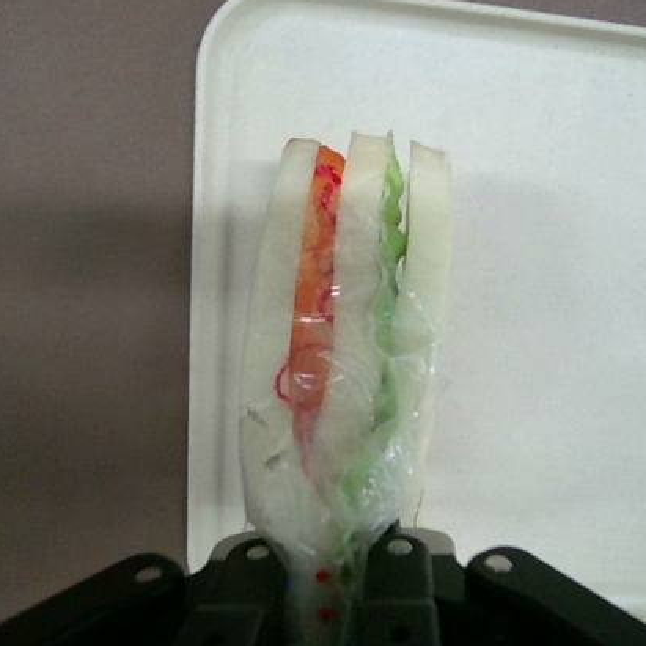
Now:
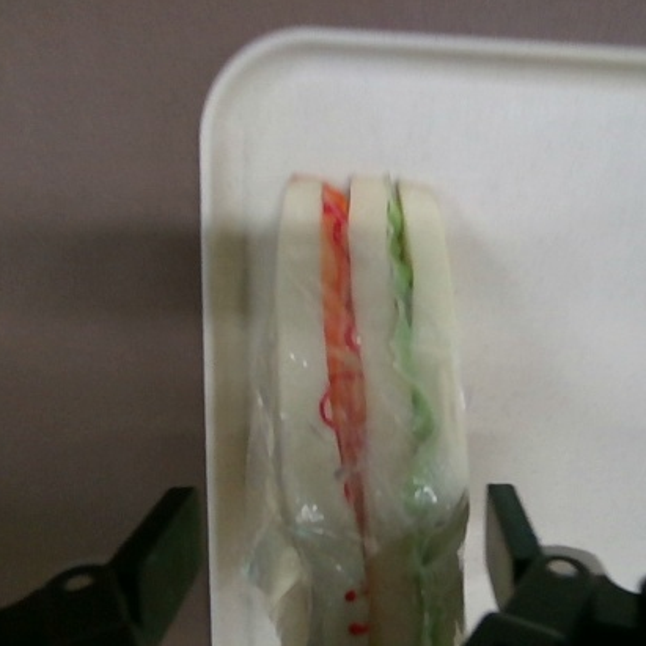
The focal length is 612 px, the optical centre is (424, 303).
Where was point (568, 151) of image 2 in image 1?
[513, 97]
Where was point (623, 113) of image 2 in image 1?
[560, 66]
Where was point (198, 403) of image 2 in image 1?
[186, 309]
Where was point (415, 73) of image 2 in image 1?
[384, 22]
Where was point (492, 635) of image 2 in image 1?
on the gripper
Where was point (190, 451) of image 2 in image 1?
[178, 353]
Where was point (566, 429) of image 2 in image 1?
[506, 339]
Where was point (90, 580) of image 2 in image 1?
on the gripper
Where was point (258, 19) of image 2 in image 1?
out of view
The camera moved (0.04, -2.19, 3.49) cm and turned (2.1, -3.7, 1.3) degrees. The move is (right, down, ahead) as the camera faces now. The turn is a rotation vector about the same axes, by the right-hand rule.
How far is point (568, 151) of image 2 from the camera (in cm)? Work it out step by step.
Match in image 1: (513, 97)
Lens distortion: small
With the camera's turn undone = (513, 97) rotated by (-2.1, 3.7, -1.3) degrees = (548, 117)
Shift in y = 117 - 151 = -34 px
Pixels from centre = 117 - 303 = -186 px
Depth = (focal length * move down - pixels from centre * move ahead) / shift = (612 * (-2.19) - (-186) * 3.49) / (-34) = (-1340.28 - (-649.14)) / (-34) = -691.14 / (-34) = 20.3 cm
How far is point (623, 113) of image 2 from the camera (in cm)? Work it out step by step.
Match in image 1: (560, 66)
Lens distortion: small
With the camera's turn undone = (560, 66) rotated by (-2.1, 3.7, -1.3) degrees = (595, 84)
Shift in y = 84 - 113 = -29 px
Pixels from centre = 84 - 303 = -219 px
Depth = (focal length * move down - pixels from centre * move ahead) / shift = (612 * (-2.19) - (-219) * 3.49) / (-29) = (-1340.28 - (-764.31)) / (-29) = -575.97 / (-29) = 19.9 cm
